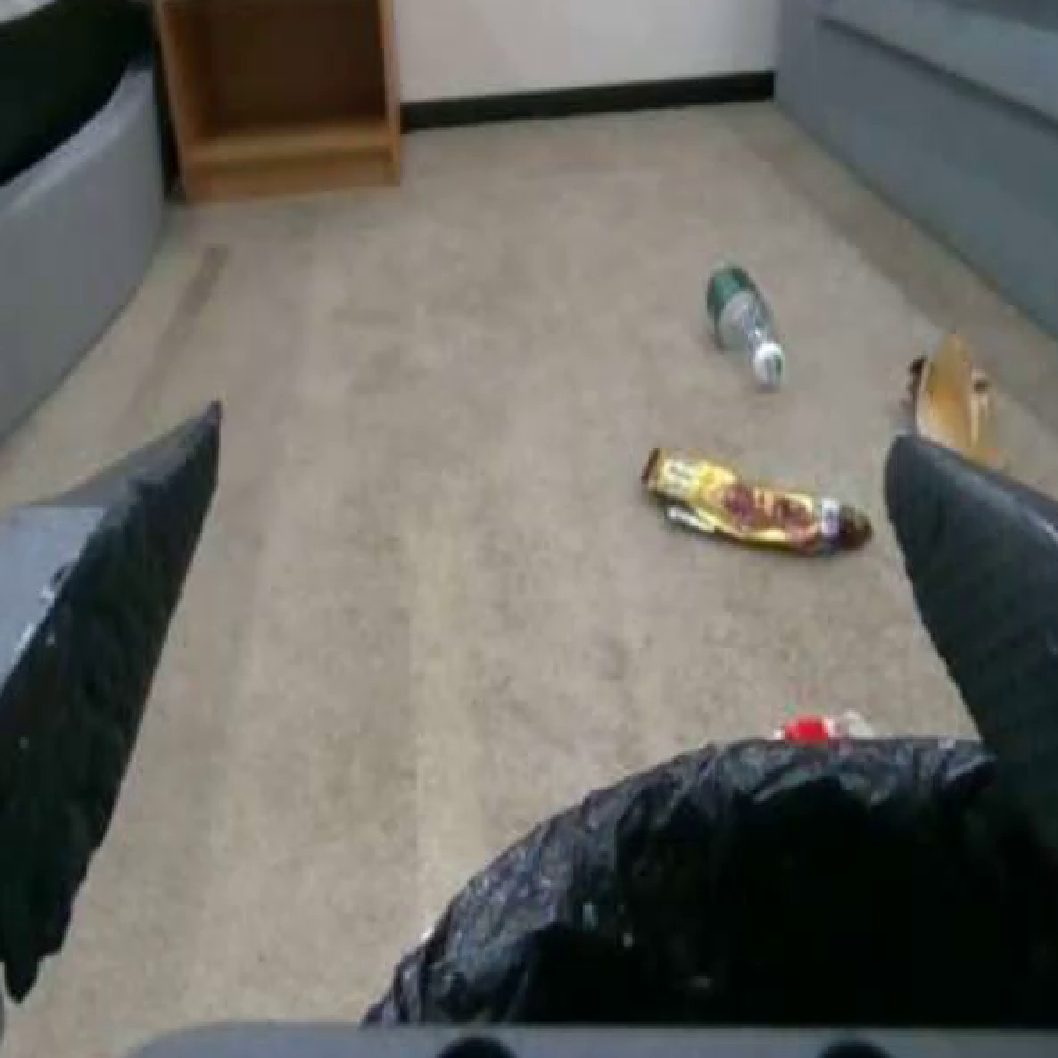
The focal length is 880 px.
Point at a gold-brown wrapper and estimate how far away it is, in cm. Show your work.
Position in the image: (709, 500)
Edges: (642, 477), (860, 544)
Size in pixels = √((860 - 642)² + (544 - 477)²) = 228 px
Real size ≈ 19.6 cm
Depth = focal length × real size / size in pixels = 880 × 19.6 / 228 = 75.6 cm
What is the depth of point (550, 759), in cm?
61.7
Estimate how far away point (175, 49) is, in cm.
153.5
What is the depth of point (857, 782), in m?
0.220
